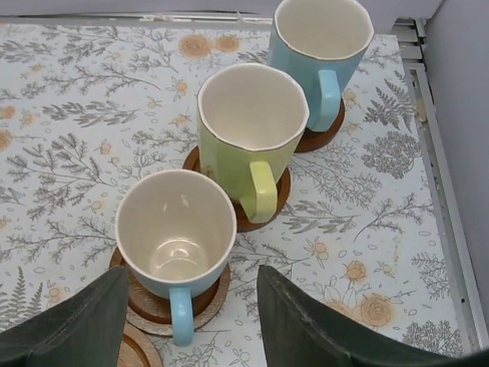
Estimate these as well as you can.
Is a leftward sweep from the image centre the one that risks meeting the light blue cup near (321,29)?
No

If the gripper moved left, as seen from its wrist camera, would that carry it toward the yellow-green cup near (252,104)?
No

